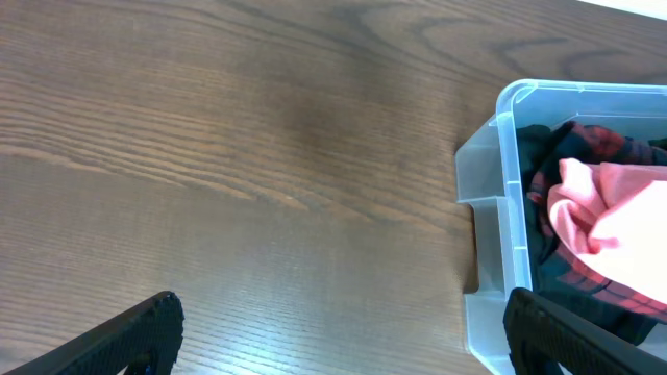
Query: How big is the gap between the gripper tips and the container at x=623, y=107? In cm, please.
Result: 35 cm.
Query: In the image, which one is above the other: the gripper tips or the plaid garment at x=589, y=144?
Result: The plaid garment at x=589, y=144.
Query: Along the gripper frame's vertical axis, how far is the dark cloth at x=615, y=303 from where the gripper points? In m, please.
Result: 0.15 m down.
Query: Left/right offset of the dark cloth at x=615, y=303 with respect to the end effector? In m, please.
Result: 0.25 m to the right.
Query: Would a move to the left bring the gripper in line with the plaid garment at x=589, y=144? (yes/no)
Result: No.
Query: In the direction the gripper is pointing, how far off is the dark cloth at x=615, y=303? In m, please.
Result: 0.15 m.
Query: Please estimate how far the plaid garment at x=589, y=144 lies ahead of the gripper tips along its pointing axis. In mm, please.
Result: 235 mm.
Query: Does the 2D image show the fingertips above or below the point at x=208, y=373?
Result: Above.
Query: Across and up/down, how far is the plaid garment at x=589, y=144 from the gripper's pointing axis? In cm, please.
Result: 24 cm to the right; 3 cm down.
